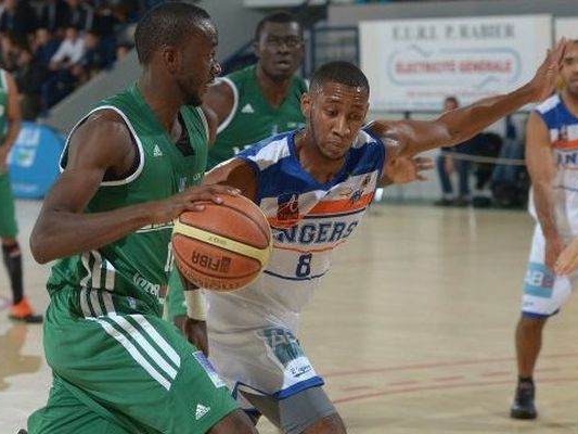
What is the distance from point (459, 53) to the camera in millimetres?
18384

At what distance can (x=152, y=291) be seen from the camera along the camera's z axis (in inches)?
178

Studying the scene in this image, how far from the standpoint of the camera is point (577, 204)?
762cm

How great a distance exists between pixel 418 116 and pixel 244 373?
14.2m

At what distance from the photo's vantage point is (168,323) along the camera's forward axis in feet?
14.6

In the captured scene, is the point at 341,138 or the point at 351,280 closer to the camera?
the point at 341,138

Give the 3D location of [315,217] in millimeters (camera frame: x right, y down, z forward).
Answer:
(100, 2, 5161)

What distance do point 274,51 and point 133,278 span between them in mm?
3439

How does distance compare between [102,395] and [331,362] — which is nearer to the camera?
[102,395]

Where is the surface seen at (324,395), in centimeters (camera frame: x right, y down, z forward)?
(13, 67, 504)

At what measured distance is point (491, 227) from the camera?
16479 millimetres

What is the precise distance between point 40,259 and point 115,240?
0.23 m

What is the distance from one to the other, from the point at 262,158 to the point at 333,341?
171 inches

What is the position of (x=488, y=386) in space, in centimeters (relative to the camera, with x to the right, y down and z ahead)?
(118, 101, 796)

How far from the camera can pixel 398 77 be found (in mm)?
18907

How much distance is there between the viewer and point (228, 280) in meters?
4.33

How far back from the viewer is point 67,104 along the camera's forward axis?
21106 mm

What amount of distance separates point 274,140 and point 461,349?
416cm

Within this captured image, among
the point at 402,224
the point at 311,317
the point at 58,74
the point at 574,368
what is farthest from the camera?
the point at 58,74

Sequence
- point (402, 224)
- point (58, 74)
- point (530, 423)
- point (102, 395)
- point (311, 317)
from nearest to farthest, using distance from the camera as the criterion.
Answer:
point (102, 395)
point (530, 423)
point (311, 317)
point (402, 224)
point (58, 74)

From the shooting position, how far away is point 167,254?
4547 millimetres

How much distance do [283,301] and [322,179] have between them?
0.54 meters

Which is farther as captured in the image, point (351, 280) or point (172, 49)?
point (351, 280)
